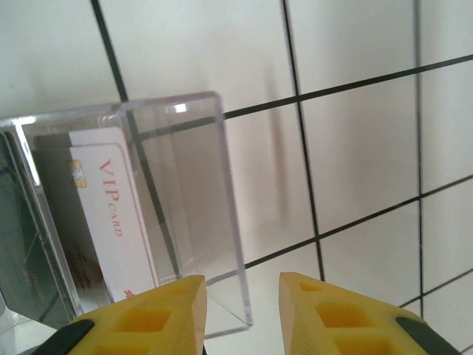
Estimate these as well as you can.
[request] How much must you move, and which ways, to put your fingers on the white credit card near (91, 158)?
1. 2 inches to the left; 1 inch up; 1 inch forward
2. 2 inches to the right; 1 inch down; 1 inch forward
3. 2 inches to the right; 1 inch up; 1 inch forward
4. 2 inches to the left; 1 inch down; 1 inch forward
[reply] 1
